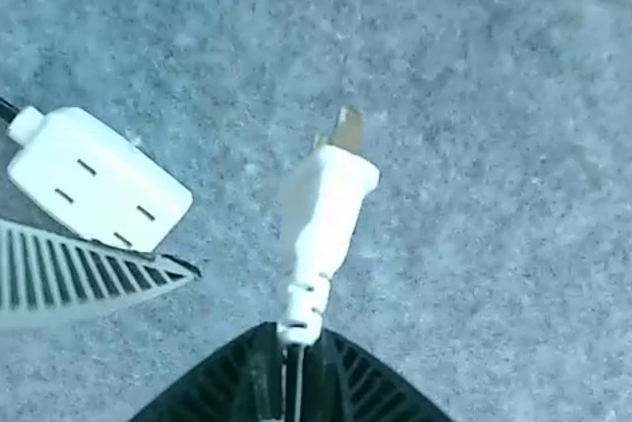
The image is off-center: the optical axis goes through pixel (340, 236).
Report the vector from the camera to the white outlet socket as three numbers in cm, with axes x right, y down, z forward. (-7.4, -1.9, 18.6)
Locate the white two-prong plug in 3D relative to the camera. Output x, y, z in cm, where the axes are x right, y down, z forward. (-0.3, -0.7, 12.3)
